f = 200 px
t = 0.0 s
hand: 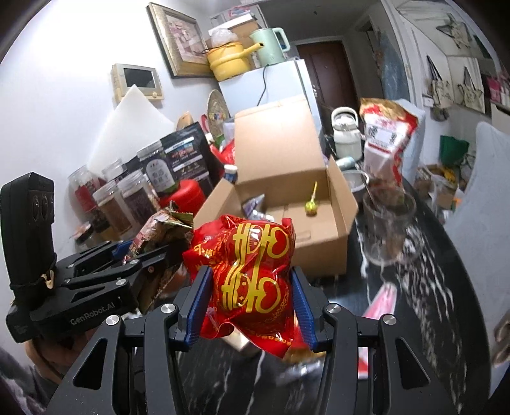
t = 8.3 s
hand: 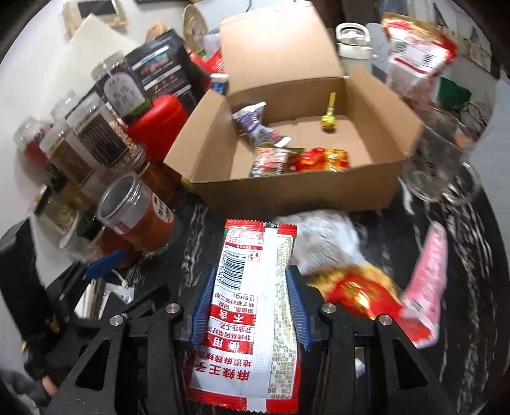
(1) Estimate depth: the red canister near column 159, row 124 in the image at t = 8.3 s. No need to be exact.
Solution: 25 centimeters
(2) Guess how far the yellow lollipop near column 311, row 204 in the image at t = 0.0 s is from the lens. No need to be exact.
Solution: 43 centimeters
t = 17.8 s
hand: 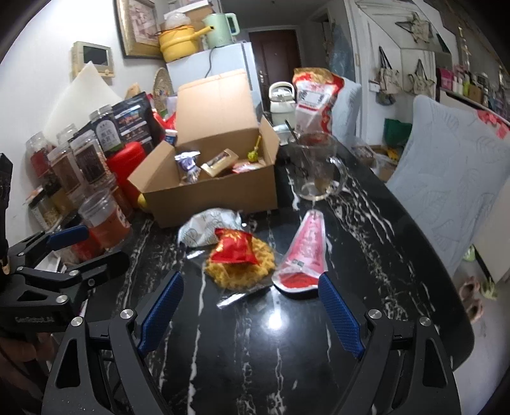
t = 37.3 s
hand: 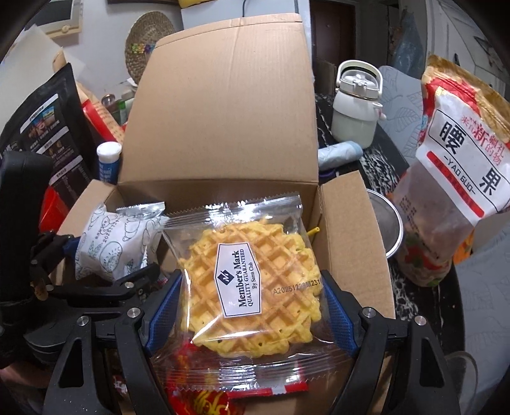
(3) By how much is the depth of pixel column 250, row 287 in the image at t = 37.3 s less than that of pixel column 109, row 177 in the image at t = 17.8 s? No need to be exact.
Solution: 24 centimeters
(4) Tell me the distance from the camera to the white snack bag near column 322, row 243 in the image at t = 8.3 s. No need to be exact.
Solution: 17 centimeters
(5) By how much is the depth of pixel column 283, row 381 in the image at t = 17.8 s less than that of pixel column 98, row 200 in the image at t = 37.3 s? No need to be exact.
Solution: 3 centimeters
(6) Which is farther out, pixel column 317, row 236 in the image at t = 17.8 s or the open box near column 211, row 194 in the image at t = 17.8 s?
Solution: The open box near column 211, row 194 in the image at t = 17.8 s
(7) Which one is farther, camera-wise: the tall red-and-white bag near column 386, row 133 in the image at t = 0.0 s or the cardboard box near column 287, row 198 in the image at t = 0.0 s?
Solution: The cardboard box
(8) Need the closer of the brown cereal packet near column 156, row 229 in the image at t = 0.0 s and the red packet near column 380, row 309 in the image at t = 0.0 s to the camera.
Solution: The brown cereal packet
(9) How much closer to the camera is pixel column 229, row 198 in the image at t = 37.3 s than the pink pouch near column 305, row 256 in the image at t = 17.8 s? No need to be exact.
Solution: 5 centimeters
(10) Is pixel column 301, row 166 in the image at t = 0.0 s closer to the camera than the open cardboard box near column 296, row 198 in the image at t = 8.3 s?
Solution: No
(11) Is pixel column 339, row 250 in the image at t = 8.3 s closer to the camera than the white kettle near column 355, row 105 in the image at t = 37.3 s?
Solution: Yes
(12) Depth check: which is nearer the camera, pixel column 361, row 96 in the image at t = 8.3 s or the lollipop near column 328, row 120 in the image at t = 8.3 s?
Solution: Pixel column 361, row 96 in the image at t = 8.3 s
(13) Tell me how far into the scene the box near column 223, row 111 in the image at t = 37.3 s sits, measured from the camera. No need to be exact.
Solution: 18 centimeters
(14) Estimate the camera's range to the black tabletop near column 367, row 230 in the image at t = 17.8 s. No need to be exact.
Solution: 27 centimeters
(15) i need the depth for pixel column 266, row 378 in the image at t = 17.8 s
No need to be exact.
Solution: 15 centimeters
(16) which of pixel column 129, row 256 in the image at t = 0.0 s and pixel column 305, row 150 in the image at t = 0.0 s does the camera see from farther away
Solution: Pixel column 305, row 150 in the image at t = 0.0 s
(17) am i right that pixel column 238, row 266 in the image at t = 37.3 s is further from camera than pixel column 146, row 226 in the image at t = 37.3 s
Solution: No
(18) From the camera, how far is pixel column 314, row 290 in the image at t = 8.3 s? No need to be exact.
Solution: 9 centimeters
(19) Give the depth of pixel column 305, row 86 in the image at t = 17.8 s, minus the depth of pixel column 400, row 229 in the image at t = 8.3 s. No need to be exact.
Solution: 21 centimeters
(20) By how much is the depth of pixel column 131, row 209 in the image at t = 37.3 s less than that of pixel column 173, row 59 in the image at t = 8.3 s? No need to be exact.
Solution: 6 centimeters
